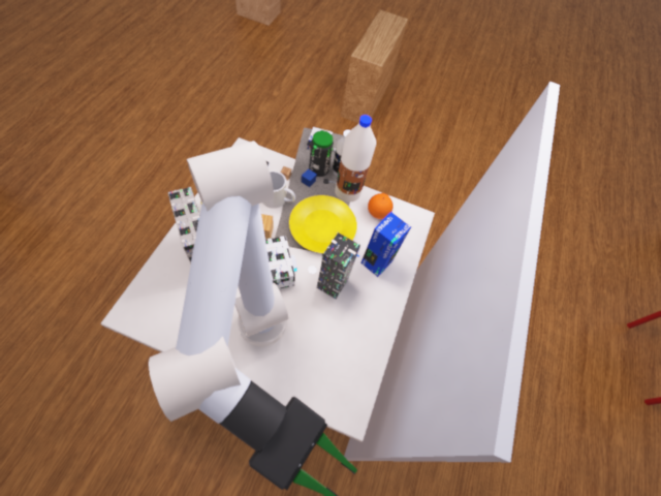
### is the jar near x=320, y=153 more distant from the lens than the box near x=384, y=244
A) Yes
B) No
A

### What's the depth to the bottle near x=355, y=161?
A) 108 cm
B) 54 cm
A

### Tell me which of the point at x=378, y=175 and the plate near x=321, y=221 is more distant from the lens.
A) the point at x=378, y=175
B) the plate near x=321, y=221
A

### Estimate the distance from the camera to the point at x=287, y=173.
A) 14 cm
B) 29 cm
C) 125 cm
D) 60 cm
C

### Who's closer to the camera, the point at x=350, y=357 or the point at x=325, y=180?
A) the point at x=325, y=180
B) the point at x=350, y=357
B

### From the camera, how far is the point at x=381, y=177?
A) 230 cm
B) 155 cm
A

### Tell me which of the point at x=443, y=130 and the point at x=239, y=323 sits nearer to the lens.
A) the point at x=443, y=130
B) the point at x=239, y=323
B

